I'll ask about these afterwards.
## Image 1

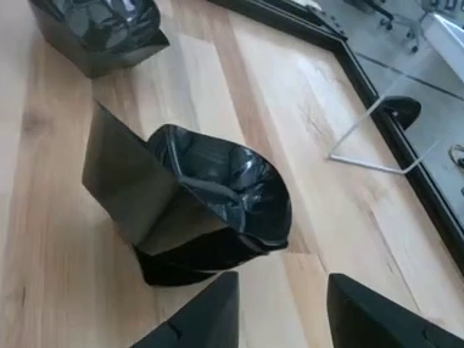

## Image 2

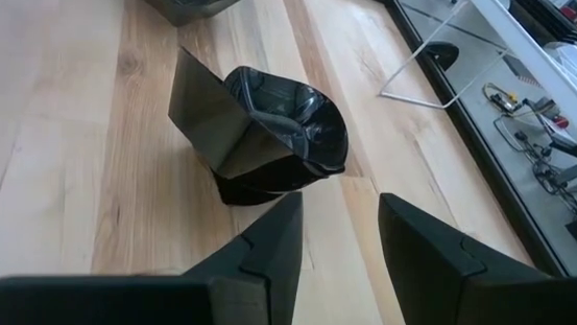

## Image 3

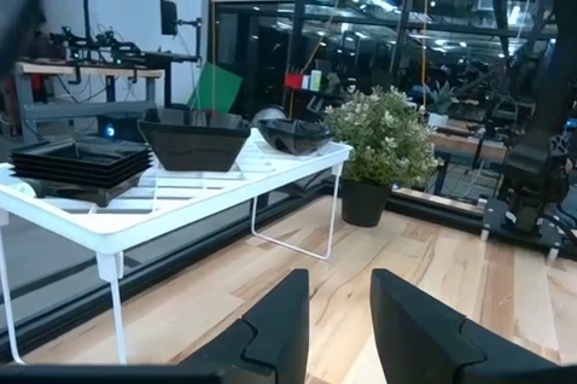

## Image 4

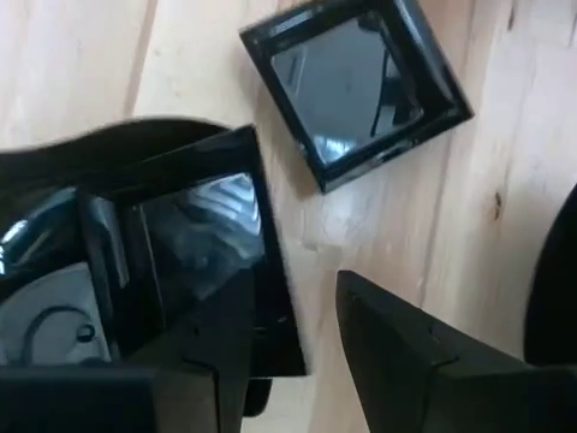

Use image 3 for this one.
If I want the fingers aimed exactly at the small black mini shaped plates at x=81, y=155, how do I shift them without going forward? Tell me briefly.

The move is 152 millimetres left and 11 millimetres up.

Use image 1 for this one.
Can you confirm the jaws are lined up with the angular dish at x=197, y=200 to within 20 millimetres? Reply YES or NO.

NO

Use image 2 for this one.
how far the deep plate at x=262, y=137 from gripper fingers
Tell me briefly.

That's about 66 millimetres.

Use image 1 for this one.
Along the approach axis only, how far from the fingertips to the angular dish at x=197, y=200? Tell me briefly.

I'd say 56 millimetres.

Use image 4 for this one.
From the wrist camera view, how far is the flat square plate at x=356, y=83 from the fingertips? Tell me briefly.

Something like 79 millimetres.

